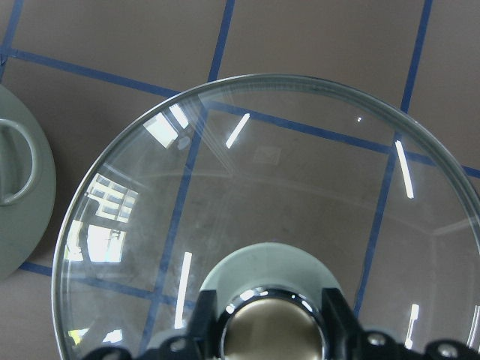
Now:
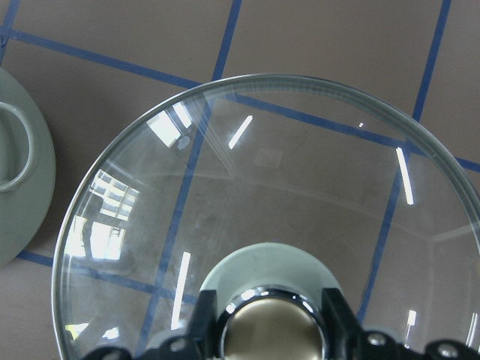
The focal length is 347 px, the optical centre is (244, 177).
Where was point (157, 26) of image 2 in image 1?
[151, 42]
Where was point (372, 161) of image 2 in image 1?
[360, 165]
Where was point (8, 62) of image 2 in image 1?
[8, 80]
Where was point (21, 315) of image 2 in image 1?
[24, 325]
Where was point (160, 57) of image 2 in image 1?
[154, 71]
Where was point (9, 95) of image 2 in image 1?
[10, 112]
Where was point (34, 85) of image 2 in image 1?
[34, 101]
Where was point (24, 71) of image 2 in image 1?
[23, 88]
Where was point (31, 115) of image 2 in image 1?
[31, 130]
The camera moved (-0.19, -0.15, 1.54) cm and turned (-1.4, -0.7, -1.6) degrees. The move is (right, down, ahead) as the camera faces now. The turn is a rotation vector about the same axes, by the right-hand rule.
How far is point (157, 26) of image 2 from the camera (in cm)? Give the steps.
Same point in image 1: (151, 42)
Lens distortion: small
With the camera's turn undone = (151, 42) rotated by (1.4, 0.7, 1.6) degrees = (159, 30)
Parallax in y = 30 − 26 = 4 px, too small to triangulate
Estimated depth ≈ 39.1 cm
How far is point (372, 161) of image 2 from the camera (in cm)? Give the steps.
Same point in image 1: (360, 165)
Lens distortion: small
With the camera's turn undone = (360, 165) rotated by (1.4, 0.7, 1.6) degrees = (365, 160)
Parallax in x = 365 − 372 = -7 px, too small to triangulate
Estimated depth ≈ 39.7 cm
